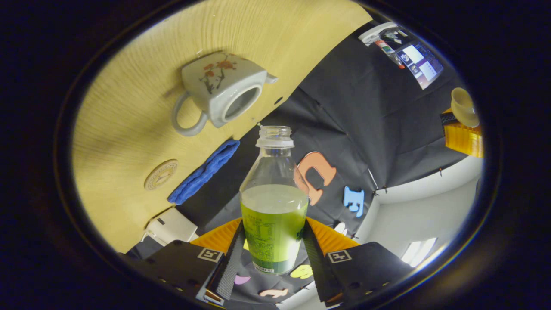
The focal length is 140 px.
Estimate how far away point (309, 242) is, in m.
0.096
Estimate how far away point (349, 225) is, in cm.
92.9
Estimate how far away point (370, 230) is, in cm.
175.0
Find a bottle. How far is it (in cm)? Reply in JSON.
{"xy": [274, 188], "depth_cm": 9.7}
